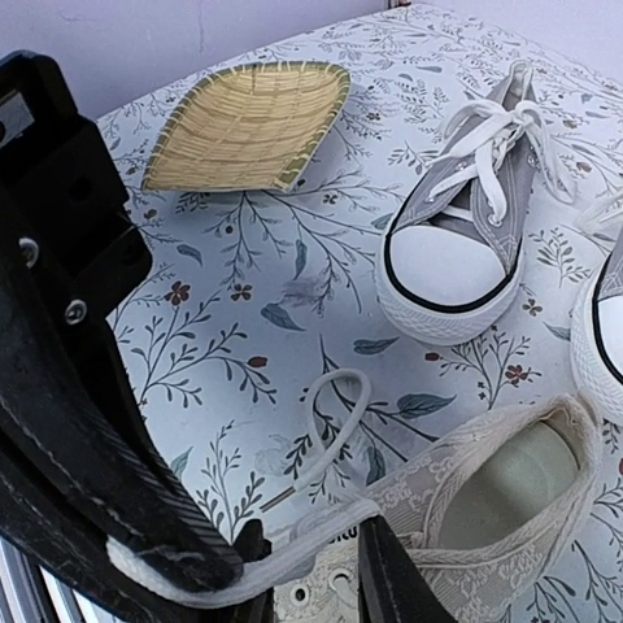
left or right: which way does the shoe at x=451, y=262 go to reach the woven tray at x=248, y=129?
left
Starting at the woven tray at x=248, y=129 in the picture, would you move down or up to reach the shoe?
down
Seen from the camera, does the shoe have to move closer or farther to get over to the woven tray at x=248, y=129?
farther
